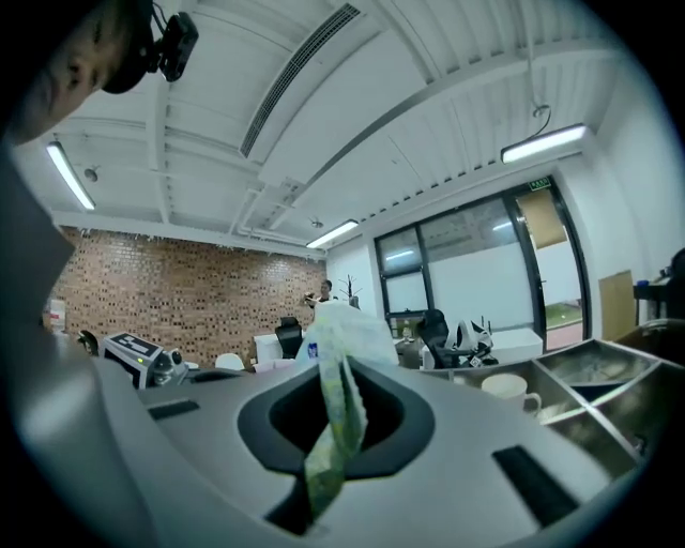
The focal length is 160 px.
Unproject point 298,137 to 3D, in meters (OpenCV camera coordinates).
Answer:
(-0.351, -1.126, 1.076)

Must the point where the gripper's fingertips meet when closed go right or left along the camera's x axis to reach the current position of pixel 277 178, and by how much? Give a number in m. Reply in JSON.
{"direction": "left", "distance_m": 0.655}

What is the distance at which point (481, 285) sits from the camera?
2.138m

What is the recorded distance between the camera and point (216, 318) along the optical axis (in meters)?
2.456

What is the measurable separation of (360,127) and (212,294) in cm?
327.6

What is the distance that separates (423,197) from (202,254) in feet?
13.556

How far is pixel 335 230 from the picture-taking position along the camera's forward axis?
267.8cm

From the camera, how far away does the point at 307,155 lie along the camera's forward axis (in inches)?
50.29

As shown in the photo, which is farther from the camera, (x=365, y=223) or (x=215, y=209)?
(x=365, y=223)

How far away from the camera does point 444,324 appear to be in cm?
173.1

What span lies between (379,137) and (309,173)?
791 mm

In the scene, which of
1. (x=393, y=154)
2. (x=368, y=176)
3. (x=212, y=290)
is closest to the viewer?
(x=393, y=154)

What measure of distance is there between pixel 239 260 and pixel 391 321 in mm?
3348

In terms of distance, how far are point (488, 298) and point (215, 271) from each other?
4.746 m

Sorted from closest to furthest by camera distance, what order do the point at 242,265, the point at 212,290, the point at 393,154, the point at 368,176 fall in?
the point at 393,154 < the point at 368,176 < the point at 212,290 < the point at 242,265

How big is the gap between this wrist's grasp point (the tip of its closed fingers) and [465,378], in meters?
0.425

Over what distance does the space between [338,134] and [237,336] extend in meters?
3.388

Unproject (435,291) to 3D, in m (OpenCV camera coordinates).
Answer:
(1.696, 0.311, 2.674)

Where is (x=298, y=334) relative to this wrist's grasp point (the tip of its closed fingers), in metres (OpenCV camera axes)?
(-0.797, 1.077, 2.786)

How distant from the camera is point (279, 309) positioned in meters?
3.327

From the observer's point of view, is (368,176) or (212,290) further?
(212,290)

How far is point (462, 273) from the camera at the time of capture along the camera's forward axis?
236.5 cm

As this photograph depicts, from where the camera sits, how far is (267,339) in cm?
275.5

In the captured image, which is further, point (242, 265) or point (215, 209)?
point (242, 265)

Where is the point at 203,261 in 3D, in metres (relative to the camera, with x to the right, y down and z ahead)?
(-2.544, -0.237, 2.484)

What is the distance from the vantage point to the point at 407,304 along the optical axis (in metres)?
3.022

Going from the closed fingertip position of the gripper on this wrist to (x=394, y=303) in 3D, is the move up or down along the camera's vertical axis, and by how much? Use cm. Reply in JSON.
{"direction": "down", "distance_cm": 54.6}
